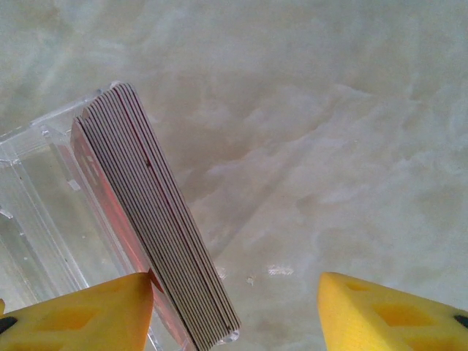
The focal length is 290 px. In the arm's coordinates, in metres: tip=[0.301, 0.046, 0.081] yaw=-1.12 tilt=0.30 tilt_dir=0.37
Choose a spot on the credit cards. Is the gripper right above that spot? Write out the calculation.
Credit cards: pixel (153, 219)
Where the gripper would land: (236, 287)
Offset right in the image ≈ -0.024 m
Offset up in the image ≈ 0.025 m
Image right, in the arm's axes = (cos(yaw), sin(yaw)) = (cos(-1.12), sin(-1.12)) = (0.436, -0.900)
Image up, in the arm's axes = (-sin(yaw), cos(yaw)) = (0.900, 0.436)
Move = offset right · image right + offset up · image up = -0.024 · (0.436, -0.900) + 0.025 · (0.900, 0.436) = (0.012, 0.033) m
New position = tip + move = (0.301, 0.046) + (0.012, 0.033) = (0.313, 0.079) m
Length of the move = √(0.012² + 0.033²) = 0.035 m
Lined up (within 0.02 m)? 0.035 ≥ 0.02, so no
